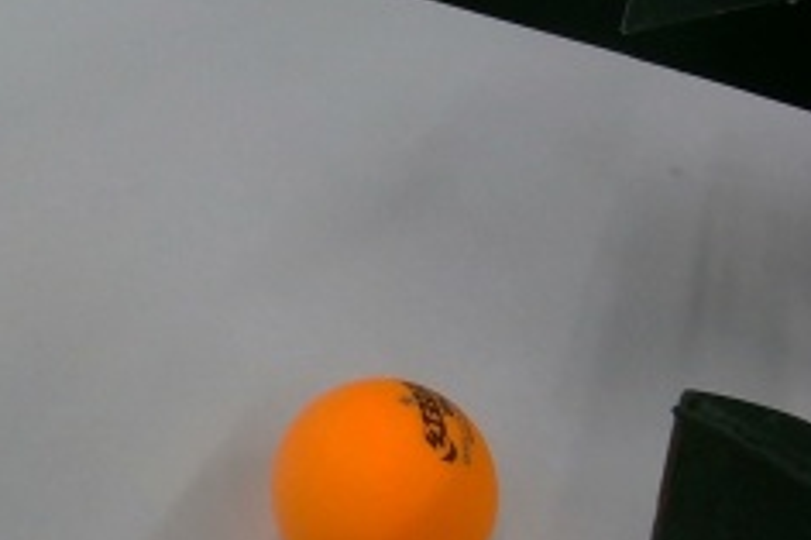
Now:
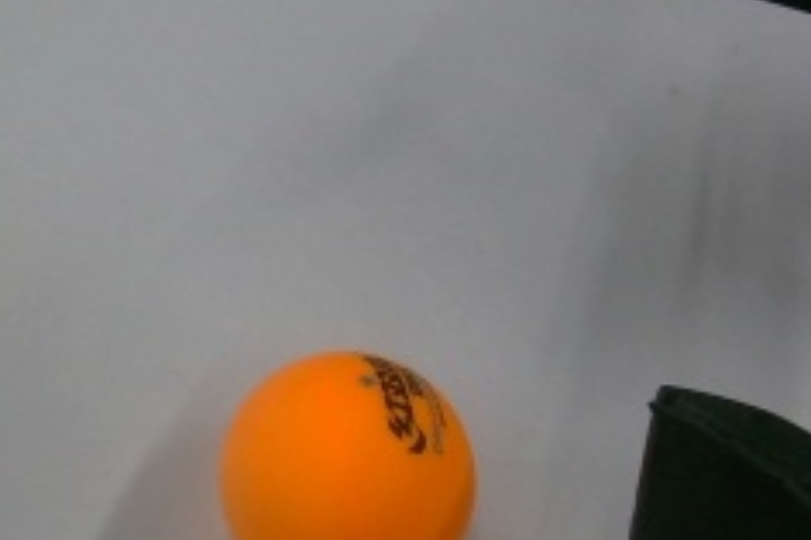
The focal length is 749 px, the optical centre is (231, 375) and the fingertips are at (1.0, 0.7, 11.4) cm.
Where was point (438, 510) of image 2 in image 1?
[466, 513]
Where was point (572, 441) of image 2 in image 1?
[584, 472]
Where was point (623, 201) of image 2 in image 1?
[629, 265]
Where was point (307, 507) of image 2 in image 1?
[352, 505]
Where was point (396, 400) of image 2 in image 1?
[432, 417]
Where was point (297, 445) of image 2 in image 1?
[344, 452]
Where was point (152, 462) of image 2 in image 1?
[202, 476]
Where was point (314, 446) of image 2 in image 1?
[360, 452]
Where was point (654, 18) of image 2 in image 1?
[656, 109]
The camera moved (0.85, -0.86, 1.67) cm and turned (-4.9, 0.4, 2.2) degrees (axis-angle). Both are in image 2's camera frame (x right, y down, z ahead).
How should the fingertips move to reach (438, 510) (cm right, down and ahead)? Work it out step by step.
In image 1: (466, 513)
Lens distortion: small
Corrected for the turn = (466, 513) rotated by (4.9, -0.4, -2.2) degrees = (461, 439)
Parallax in y = 439 - 510 = -71 px
Pixels from centre = 439 - 375 = 64 px
Depth = (focal length * move down - pixels from centre * move ahead) / parallax = (749 * (-0.86) - 64 * 1.67) / (-71) = (-644.14 - 106.88) / (-71) = -751.02 / (-71) = 10.6 cm
Right of the camera = (x - centre x) * depth / focal length = (438 - 231) * 10.6 / 749 = 2.9 cm
Down from the camera = (y - centre y) * depth / focal length = (510 - 375) * 10.6 / 749 = 1.9 cm
Offset = (right, down, depth) - fingertips = (2.9, 1.9, 10.6) - (1.0, 0.7, 11.4) = (1.9, 1.2, -0.8) cm
Between the fingers? yes
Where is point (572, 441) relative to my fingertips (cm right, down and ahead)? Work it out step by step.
In image 1: (584, 472)
Lens distortion: small
Corrected for the turn = (584, 472) rotated by (4.9, -0.4, -2.2) degrees = (578, 394)
Parallax in y = 394 - 441 = -47 px
Pixels from centre = 394 - 375 = 19 px
Depth = (focal length * move down - pixels from centre * move ahead) / parallax = (749 * (-0.86) - 19 * 1.67) / (-47) = (-644.14 - 31.73) / (-47) = -675.87 / (-47) = 14.4 cm
Right of the camera = (x - centre x) * depth / focal length = (572 - 231) * 14.4 / 749 = 6.6 cm
Down from the camera = (y - centre y) * depth / focal length = (441 - 375) * 14.4 / 749 = 1.3 cm
Offset = (right, down, depth) - fingertips = (6.6, 1.3, 14.4) - (1.0, 0.7, 11.4) = (5.6, 0.6, 3.0) cm
Between the fingers? no
